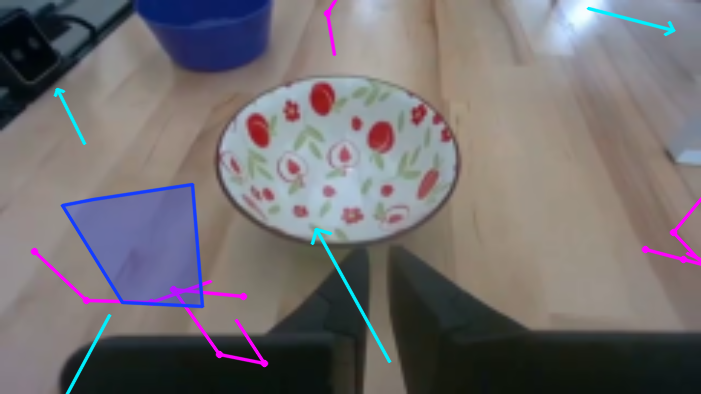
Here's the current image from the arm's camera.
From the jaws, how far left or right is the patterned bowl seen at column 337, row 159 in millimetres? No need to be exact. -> Left 18 millimeters.
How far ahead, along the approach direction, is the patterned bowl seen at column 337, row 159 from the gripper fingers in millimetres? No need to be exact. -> 128 millimeters.
